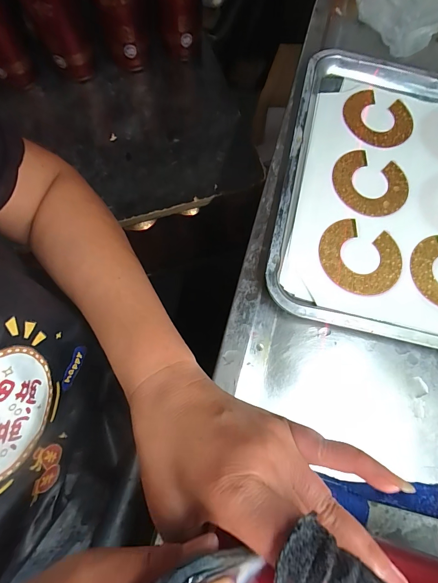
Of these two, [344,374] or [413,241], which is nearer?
[344,374]

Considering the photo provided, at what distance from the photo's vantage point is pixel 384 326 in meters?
0.292

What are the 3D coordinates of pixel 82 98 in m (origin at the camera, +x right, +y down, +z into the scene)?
(-0.245, -0.349, 0.598)

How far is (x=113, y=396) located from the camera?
325 mm

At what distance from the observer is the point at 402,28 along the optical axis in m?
0.412

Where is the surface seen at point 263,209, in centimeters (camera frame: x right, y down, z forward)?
(4.7, -8.7, 34.4)

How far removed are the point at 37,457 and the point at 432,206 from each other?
17.23 inches

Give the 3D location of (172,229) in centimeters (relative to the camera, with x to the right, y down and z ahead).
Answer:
(-8.4, -11.4, 60.0)

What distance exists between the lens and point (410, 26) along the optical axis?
0.426m

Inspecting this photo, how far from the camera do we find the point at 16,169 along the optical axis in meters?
0.236

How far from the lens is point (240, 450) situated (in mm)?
161

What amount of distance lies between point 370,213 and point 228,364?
22.4 centimetres

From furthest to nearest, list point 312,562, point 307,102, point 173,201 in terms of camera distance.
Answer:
point 173,201 → point 307,102 → point 312,562

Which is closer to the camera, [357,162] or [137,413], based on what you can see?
[137,413]

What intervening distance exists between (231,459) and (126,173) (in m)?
0.504

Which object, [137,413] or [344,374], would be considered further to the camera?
[344,374]

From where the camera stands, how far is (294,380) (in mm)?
292

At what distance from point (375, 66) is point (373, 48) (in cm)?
6.4

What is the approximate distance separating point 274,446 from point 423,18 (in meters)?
0.571

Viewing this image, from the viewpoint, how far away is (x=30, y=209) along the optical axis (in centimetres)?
25.7

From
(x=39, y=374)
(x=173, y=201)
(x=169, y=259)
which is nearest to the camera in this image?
(x=39, y=374)

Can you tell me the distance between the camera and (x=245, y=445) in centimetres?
16.3

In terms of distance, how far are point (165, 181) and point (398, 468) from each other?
0.487 metres
